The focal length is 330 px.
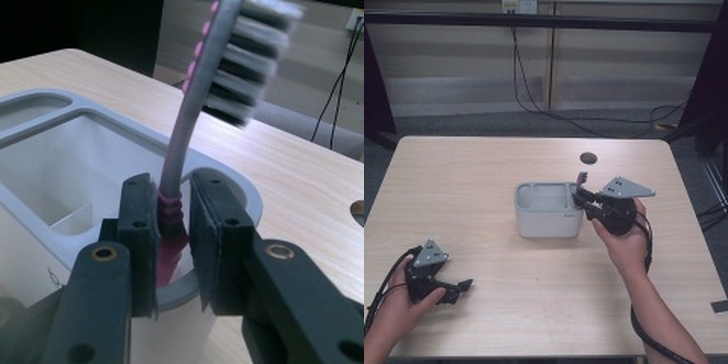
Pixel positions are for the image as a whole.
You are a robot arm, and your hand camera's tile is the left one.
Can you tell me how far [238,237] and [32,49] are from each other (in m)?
1.100

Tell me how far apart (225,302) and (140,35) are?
54.55 inches

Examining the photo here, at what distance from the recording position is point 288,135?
410 mm

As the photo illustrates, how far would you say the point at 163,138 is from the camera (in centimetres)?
15.5

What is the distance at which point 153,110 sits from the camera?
0.430 m

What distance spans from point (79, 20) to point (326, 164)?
1002 millimetres

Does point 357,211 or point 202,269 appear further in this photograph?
point 357,211

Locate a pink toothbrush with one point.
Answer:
[185,129]

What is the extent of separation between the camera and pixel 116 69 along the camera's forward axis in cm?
53.5

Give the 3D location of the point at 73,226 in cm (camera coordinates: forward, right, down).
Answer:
(21.6, -7.4, 3.0)

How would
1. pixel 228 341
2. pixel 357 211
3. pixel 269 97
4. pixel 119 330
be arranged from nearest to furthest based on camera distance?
pixel 119 330 < pixel 228 341 < pixel 357 211 < pixel 269 97

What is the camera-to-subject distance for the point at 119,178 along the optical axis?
0.192 m

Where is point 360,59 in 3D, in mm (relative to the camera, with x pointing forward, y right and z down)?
(1227, 614, -427)

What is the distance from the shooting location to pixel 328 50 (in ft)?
4.171

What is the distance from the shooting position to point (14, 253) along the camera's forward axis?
13.1cm

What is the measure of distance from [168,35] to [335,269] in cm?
161.7

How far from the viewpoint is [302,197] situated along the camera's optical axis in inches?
12.58

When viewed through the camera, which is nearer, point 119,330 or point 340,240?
point 119,330
